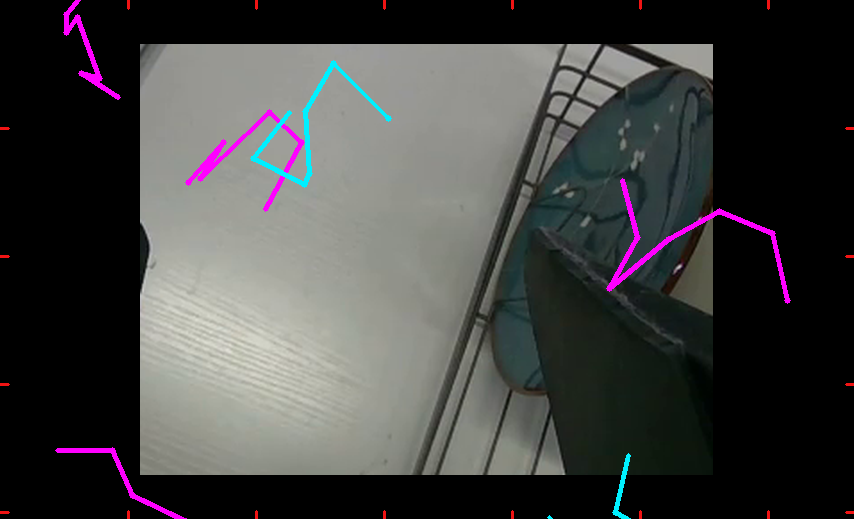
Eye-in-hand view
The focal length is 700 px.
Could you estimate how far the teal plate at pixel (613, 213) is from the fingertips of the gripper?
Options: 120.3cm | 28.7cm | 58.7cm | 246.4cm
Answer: 28.7cm
